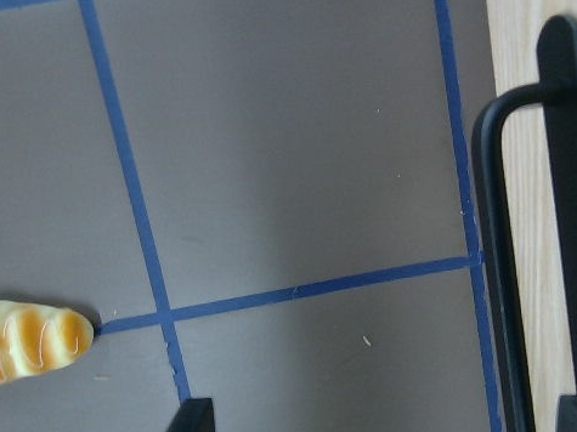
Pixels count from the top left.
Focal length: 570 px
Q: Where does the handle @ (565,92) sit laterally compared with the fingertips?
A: Around 2.7 inches right.
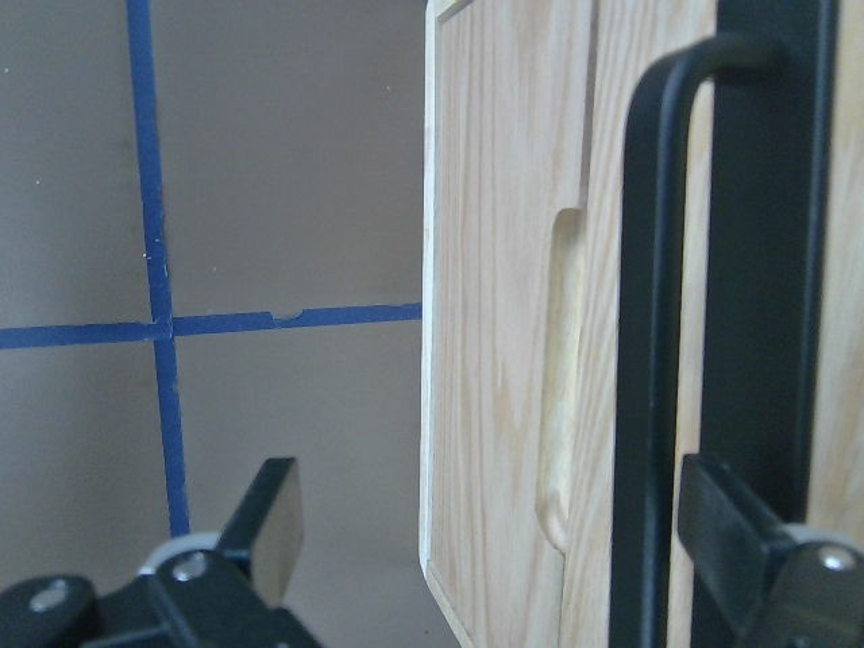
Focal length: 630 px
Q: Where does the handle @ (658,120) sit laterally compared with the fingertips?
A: Around 1.3 inches right.
